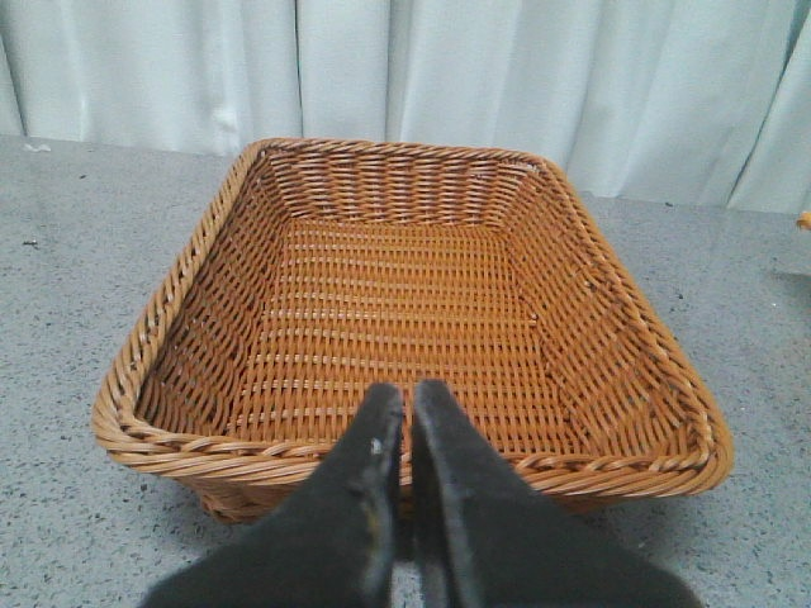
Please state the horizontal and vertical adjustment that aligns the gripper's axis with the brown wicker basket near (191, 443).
7.0cm left, then 5.4cm down

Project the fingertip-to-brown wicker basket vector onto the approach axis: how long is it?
8.1cm

